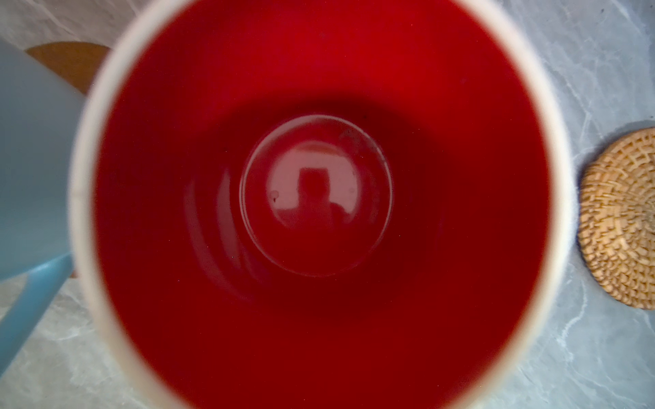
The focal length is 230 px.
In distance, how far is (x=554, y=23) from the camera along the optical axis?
0.468 feet

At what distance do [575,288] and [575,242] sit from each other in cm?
2.8

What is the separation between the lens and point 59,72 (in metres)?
0.112

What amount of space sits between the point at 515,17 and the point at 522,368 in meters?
0.205

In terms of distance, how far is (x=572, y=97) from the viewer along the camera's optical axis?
0.144 metres

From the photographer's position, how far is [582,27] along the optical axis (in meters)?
0.144

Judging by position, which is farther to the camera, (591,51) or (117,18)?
(591,51)

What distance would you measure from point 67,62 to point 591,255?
306 millimetres

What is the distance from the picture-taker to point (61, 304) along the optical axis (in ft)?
0.410

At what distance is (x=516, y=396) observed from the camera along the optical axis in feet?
0.477

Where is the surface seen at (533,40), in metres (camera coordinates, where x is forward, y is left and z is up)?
(0.142, -0.133, 0.093)

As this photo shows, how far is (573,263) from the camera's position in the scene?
0.479ft

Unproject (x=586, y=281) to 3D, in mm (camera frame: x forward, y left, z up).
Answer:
(147, -171, -48)

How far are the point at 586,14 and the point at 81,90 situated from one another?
29.2cm

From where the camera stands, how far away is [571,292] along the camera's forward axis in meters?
0.146

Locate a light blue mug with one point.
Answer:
[31,149]
